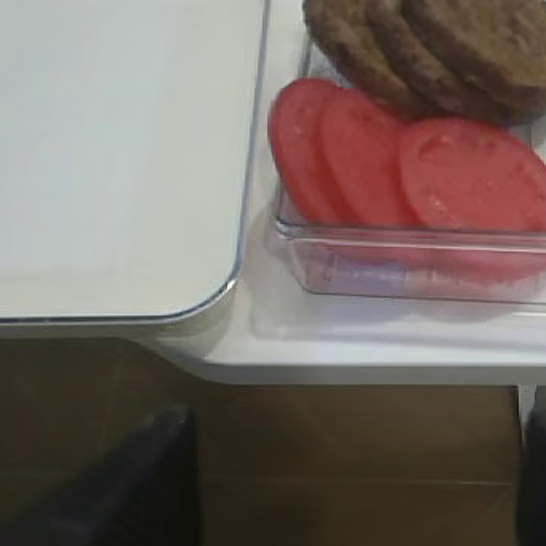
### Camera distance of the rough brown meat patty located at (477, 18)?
34.8 cm

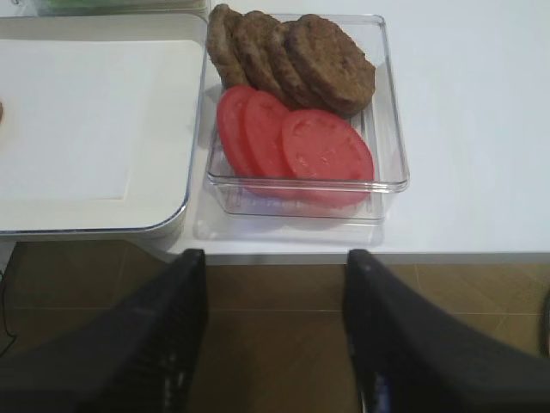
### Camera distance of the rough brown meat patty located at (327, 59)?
34.1 cm

